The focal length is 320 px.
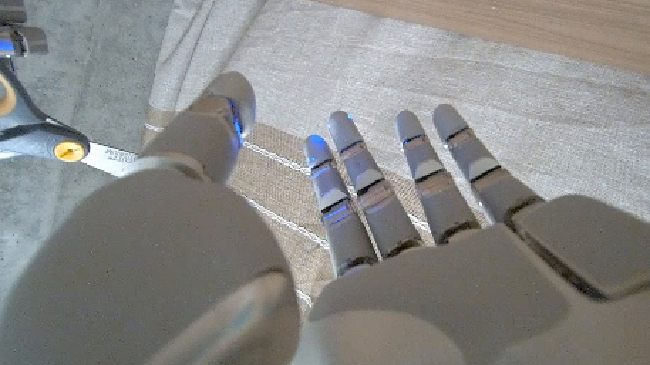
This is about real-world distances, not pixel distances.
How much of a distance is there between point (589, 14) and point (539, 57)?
13.0cm

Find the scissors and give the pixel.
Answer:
[17,142]

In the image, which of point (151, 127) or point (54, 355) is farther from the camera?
point (151, 127)

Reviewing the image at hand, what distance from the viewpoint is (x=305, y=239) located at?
63.5 centimetres

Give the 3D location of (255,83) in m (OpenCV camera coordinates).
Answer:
(-0.150, -0.206, 0.727)

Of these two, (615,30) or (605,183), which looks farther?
(605,183)

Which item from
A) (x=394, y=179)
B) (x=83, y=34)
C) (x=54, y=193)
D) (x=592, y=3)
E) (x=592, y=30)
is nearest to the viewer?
(x=592, y=3)

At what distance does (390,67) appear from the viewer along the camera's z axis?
1.752 feet

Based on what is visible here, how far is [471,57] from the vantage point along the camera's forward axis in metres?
0.452

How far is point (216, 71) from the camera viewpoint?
0.820 m

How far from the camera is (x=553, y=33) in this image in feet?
1.105

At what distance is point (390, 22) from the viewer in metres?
0.535

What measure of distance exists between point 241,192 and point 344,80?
1.106ft

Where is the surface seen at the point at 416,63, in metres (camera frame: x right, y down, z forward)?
(0.154, -0.184, 0.506)

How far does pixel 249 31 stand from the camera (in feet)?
2.437

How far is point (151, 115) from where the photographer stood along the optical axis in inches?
37.77

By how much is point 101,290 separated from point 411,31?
0.554 metres

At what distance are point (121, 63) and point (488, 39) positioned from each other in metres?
0.889
